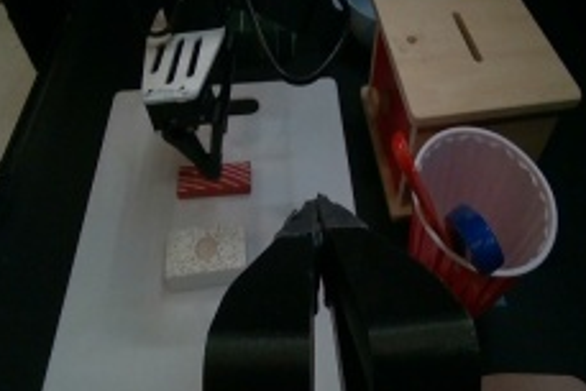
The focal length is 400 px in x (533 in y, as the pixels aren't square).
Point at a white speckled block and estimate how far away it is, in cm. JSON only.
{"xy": [195, 256], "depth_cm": 36.6}
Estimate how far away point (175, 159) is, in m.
0.45
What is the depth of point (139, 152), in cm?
45.8
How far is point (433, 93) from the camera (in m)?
0.34
